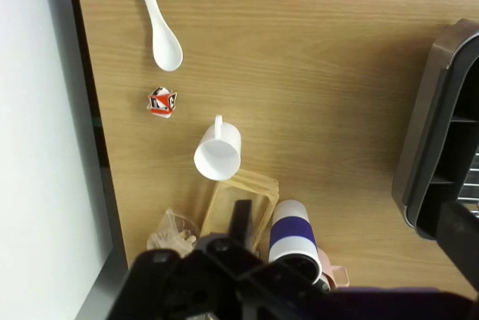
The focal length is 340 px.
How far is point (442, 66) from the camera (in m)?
0.470
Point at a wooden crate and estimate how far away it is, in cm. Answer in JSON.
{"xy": [251, 186], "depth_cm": 60.1}
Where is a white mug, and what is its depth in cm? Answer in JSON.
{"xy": [218, 154], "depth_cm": 54.7}
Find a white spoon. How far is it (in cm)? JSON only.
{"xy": [167, 51], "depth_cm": 52.7}
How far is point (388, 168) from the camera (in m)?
0.652
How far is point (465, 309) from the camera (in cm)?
8.8
